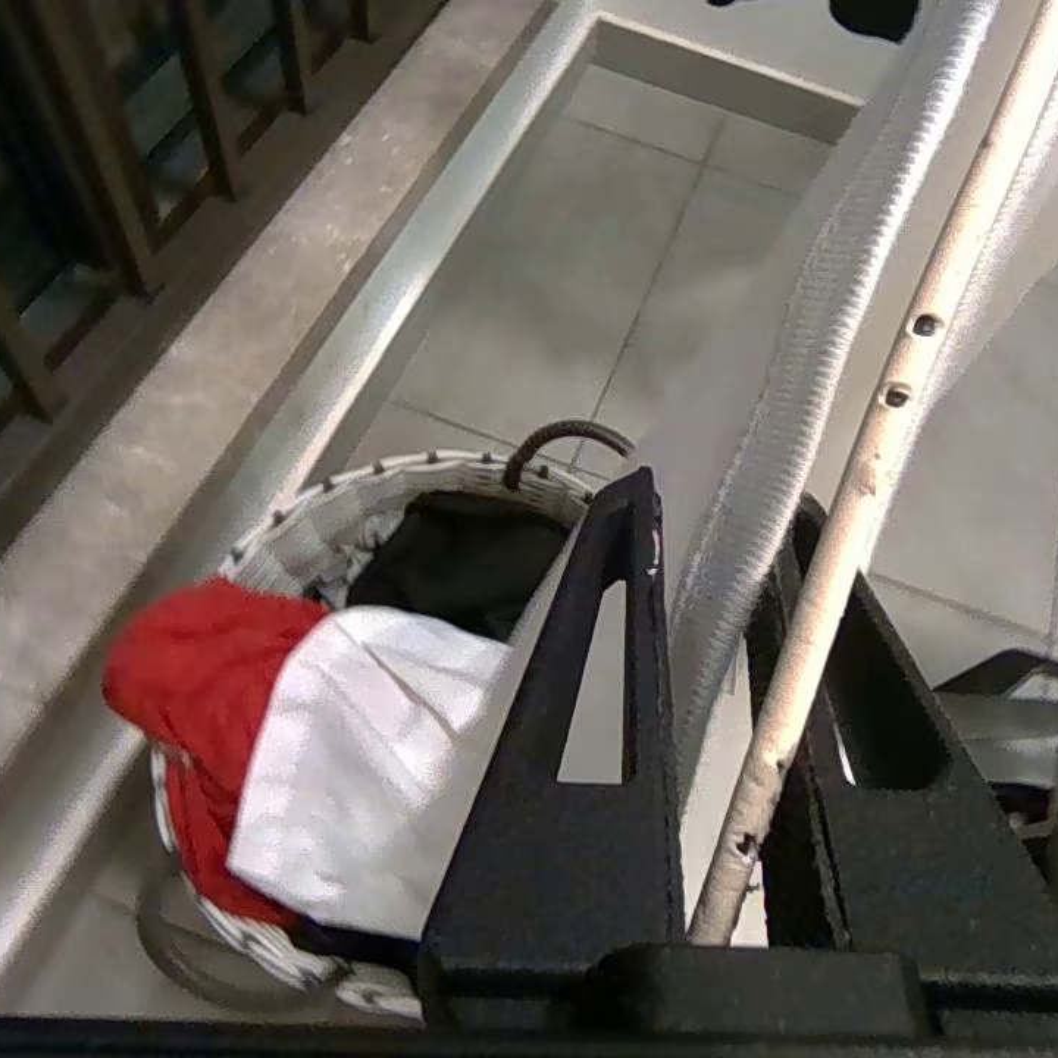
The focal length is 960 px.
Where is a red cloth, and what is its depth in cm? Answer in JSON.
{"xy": [202, 648], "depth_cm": 59.6}
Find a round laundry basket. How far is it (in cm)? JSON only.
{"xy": [294, 556], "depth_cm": 69.9}
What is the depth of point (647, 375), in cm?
125.4
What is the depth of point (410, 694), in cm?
61.2
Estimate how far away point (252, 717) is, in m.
0.59
